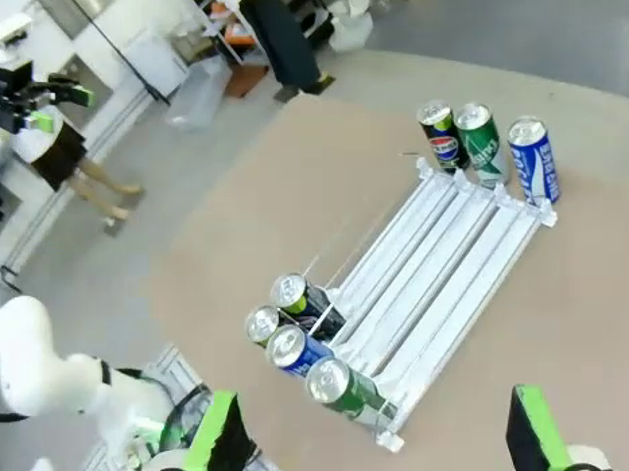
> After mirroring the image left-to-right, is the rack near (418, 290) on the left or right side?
left
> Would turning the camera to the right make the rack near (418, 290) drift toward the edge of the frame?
no
